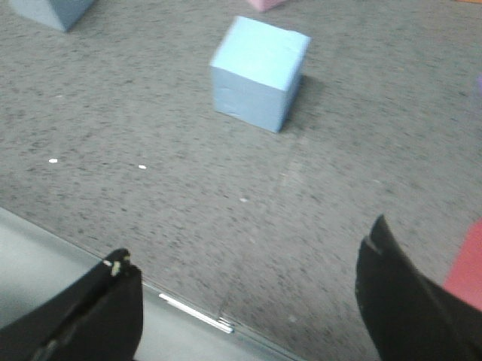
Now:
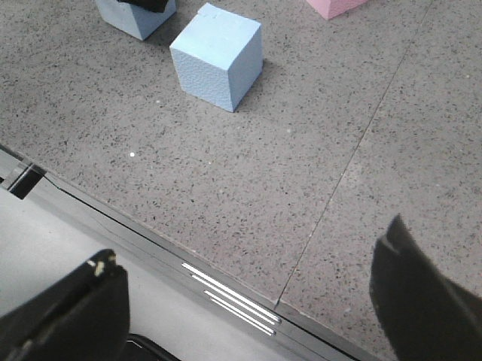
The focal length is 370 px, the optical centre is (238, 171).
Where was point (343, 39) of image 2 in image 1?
hidden
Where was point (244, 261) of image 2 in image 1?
[182, 273]
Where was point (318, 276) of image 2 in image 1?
[261, 284]
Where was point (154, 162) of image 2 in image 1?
[79, 169]
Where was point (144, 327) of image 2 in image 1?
hidden
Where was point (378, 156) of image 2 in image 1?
[317, 154]
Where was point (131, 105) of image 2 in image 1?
[52, 106]
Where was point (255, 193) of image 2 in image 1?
[193, 198]
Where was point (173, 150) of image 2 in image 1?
[100, 155]
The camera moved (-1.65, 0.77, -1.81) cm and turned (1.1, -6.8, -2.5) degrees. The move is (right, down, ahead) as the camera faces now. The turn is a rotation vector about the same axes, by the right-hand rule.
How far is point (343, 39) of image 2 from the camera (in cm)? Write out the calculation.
In image 1: hidden, so can't triangulate
Estimated depth ≈ 39.5 cm
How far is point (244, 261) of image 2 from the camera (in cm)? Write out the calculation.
In image 1: (182, 273)
Lens distortion: small
With the camera's turn undone = (182, 273) rotated by (-1.1, 6.8, 2.5) degrees = (222, 278)
Parallax in x = 222 − 244 = -22 px
Pixels from centre = 222 − 238 = -16 px
Depth = (focal length × move right − pixels from centre × move ahead) / parallax = (370 × (-1.65) − (-16) × (-1.81)) / (-22) = (-610.5 − 28.96) / (-22) = -639.46 / (-22) = 29.1 cm
